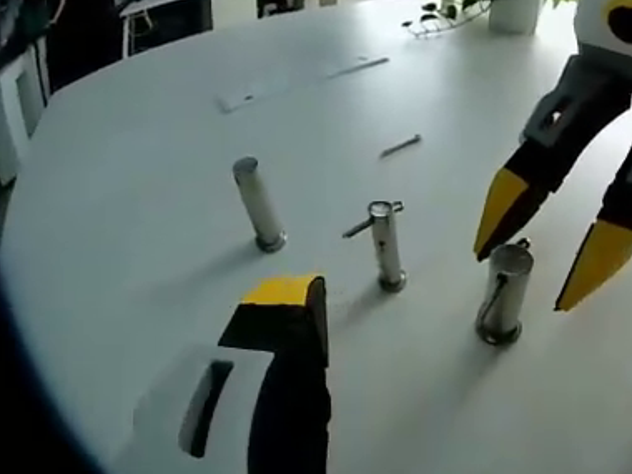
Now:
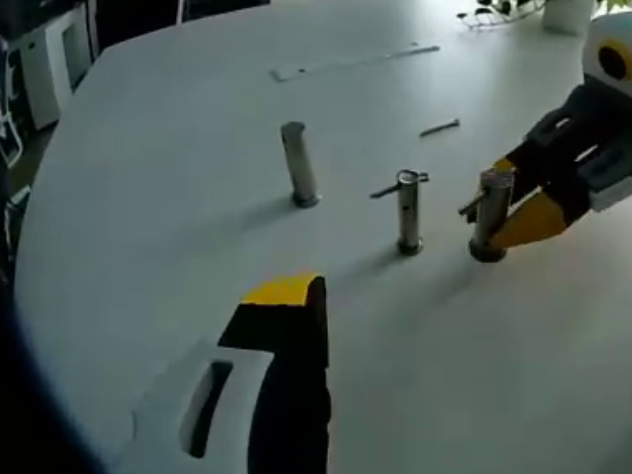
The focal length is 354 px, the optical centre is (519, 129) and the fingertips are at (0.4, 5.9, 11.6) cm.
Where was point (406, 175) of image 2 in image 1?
[379, 207]
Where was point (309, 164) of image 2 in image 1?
[268, 203]
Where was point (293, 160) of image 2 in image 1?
[251, 200]
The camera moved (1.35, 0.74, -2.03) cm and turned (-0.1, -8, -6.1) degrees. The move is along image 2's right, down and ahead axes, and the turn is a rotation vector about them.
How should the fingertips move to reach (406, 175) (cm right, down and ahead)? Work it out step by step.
Match in image 1: (379, 207)
Lens distortion: too large to triangulate
Estimated depth ≈ 20.0 cm
Right of the camera ≈ -6.6 cm
Down from the camera ≈ 2.7 cm
Offset = (right, down, depth) − fingertips = (-6.6, 2.7, 20.0) − (0.4, 5.9, 11.6) = (-7.0, -3.2, 8.4) cm
Would closing now pinch that exact spot? no
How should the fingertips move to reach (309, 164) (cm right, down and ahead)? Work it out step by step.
Match in image 1: (268, 203)
Lens distortion: too large to triangulate
Estimated depth ≈ 22.6 cm
Right of the camera ≈ -15.4 cm
Down from the camera ≈ 2.6 cm
Offset = (right, down, depth) − fingertips = (-15.4, 2.6, 22.6) − (0.4, 5.9, 11.6) = (-15.8, -3.3, 11.0) cm
Would closing now pinch that exact spot? no
